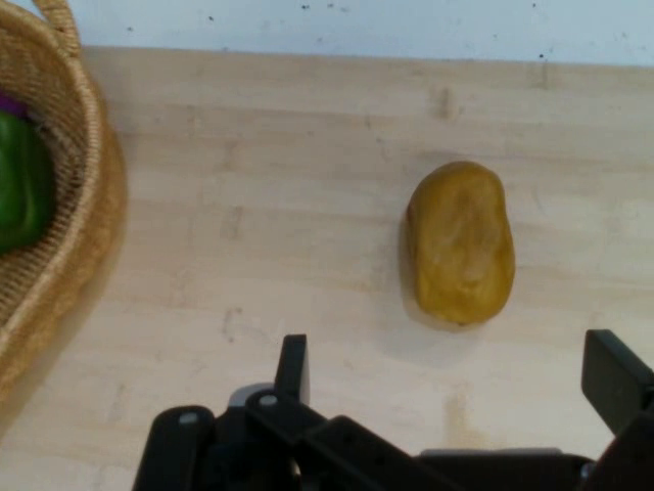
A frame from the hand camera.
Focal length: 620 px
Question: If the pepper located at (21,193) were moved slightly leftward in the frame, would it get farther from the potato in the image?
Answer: yes

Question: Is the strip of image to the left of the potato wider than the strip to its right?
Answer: yes

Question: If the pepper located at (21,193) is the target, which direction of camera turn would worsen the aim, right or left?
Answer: right

